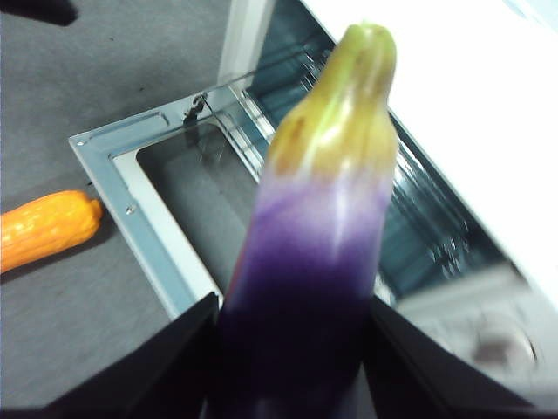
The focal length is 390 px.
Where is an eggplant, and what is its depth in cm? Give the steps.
Location: (323, 219)
Edges: (253, 214), (381, 237)
Size in pixels = sqrt((381 - 253)^2 + (237 - 214)^2) = 130 px
Real size: about 3.3 cm
Distance from the camera = focal length * real size / size in pixels = 390 * 3.3 / 130 = 9.9 cm
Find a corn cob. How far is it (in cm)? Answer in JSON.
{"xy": [48, 229], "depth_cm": 31.5}
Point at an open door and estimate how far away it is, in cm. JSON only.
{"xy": [166, 219], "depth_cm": 37.6}
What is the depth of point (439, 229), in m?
0.35
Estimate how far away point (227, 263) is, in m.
0.38
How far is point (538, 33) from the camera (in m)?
0.33
